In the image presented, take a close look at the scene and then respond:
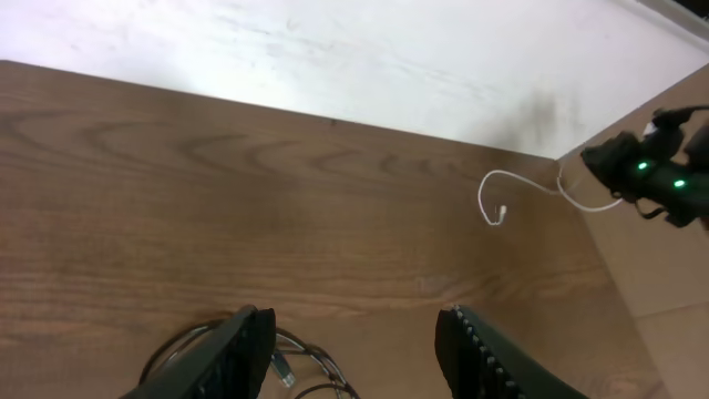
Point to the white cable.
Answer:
[503, 208]

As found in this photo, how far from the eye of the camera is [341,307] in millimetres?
496

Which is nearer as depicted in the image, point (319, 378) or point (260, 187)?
point (319, 378)

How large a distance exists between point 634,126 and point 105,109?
101.4 centimetres

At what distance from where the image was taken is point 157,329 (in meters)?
0.391

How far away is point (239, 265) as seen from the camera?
46.2 centimetres

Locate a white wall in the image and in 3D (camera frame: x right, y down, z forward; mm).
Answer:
[366, 55], at (14, -220, 550)

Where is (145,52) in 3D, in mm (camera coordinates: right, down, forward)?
(-286, -199, 481)

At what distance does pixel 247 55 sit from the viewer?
0.514 metres

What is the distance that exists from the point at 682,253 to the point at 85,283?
99.2 cm

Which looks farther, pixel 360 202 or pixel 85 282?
pixel 360 202

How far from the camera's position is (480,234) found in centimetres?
68.6

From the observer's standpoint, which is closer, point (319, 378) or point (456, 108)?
point (319, 378)

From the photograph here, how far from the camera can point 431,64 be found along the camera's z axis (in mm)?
588

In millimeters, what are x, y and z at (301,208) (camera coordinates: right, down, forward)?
(-83, 13, 544)

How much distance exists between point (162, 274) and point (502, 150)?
75.4 centimetres

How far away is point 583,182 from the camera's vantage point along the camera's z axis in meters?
0.886

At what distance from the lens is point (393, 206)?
62.5 centimetres

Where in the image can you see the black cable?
(321,355)

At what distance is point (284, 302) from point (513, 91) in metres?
0.562
